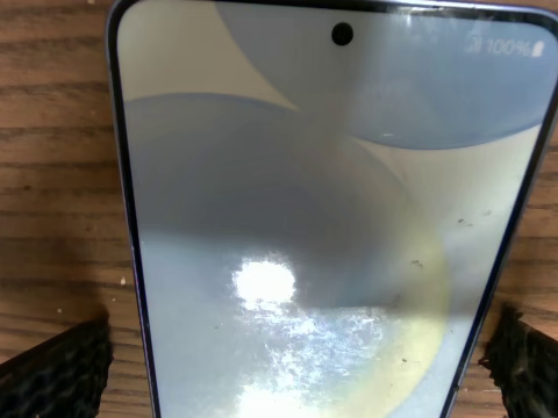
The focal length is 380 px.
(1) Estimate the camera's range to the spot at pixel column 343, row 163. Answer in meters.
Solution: I'd say 0.068 meters.
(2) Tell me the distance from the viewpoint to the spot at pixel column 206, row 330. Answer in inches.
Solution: That's 3.4 inches.
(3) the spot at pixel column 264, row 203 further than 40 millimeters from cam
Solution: yep
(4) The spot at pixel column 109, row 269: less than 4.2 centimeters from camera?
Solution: nope
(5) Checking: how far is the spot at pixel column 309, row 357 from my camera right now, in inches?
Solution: Depth: 3.5 inches.
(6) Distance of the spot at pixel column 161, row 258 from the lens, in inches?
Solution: Looks like 3.1 inches.
